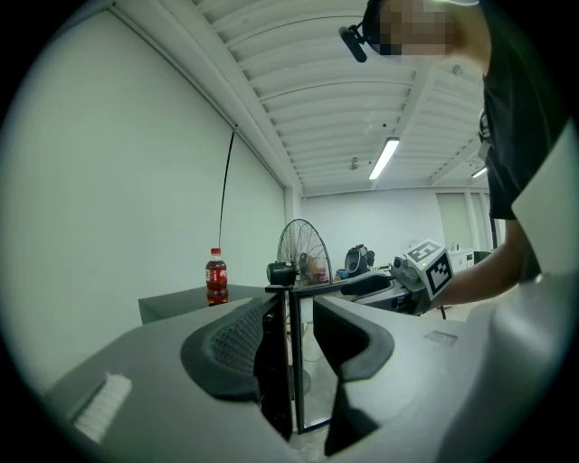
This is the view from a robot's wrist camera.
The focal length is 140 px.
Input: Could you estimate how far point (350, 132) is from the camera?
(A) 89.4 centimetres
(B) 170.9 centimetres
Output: (B) 170.9 centimetres
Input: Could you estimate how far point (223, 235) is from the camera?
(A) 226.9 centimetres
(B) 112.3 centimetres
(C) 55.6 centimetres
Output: (B) 112.3 centimetres
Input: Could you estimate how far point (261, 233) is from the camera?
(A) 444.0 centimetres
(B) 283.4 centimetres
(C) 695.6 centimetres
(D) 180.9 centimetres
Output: (D) 180.9 centimetres
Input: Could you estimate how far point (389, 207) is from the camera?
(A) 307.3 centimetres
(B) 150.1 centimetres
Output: (A) 307.3 centimetres
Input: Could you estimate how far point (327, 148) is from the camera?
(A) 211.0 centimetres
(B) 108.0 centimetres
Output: (A) 211.0 centimetres
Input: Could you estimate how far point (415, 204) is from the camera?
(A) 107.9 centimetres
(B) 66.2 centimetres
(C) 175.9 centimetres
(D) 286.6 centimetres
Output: (D) 286.6 centimetres
